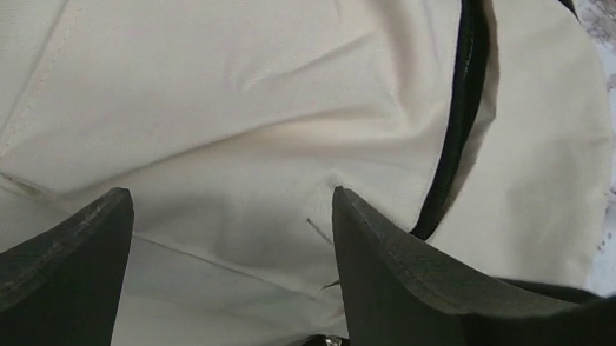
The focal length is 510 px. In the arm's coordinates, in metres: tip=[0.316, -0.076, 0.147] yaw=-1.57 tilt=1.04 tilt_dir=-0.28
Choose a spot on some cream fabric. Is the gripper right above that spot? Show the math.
Cream fabric: pixel (176, 13)
Spot straight below the gripper: (186, 197)
Offset right in the picture ≈ -0.003 m
Offset up in the picture ≈ 0.069 m
Picture right, in the arm's axes = (cos(yaw), sin(yaw)) = (cos(-1.57), sin(-1.57)) = (0.001, -1.000)
Picture up, in the arm's axes = (-sin(yaw), cos(yaw)) = (1.000, 0.001)
Move = offset right * picture right + offset up * picture up = -0.003 * (0.001, -1.000) + 0.069 * (1.000, 0.001) = (0.069, 0.003) m
Goal = tip + move = (0.316, -0.076) + (0.069, 0.003) = (0.385, -0.073) m
Distance to move = sqrt(0.069^2 + 0.003^2) = 0.069 m
Lined up (within 0.02 m)? 0.069 >= 0.02, so no
